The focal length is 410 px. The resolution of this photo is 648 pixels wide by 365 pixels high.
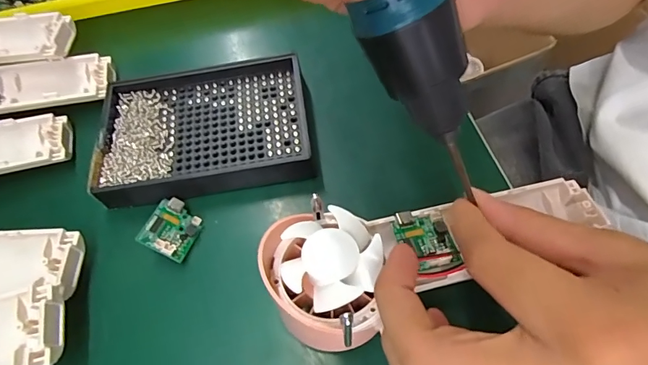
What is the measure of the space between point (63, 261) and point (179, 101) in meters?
0.125

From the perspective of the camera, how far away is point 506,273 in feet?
0.457

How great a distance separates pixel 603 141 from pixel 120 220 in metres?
0.351

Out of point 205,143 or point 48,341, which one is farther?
point 205,143

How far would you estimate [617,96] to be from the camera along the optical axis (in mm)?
317

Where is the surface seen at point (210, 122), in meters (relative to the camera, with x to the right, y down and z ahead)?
(-0.077, -0.040, 0.279)

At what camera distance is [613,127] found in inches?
12.29

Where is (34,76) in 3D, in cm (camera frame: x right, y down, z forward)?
(-21.6, -7.9, 30.7)

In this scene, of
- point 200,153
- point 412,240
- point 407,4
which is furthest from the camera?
point 200,153

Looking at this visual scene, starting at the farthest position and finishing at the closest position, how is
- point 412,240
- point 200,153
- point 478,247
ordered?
1. point 200,153
2. point 412,240
3. point 478,247

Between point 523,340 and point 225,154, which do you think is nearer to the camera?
point 523,340

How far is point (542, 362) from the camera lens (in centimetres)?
12.5

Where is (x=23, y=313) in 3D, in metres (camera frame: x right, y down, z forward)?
(-0.153, 0.066, 0.208)

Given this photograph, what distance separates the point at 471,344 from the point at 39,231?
0.774ft

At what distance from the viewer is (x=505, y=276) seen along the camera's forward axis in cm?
13.9

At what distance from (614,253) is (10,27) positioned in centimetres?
40.4

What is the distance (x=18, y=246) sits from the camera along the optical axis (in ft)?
0.776

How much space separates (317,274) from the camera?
18.5 centimetres

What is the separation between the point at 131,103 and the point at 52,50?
0.223 feet

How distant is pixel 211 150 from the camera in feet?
0.880

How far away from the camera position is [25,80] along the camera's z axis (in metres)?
0.306

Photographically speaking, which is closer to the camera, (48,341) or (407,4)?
(407,4)

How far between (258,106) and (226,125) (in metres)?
0.025
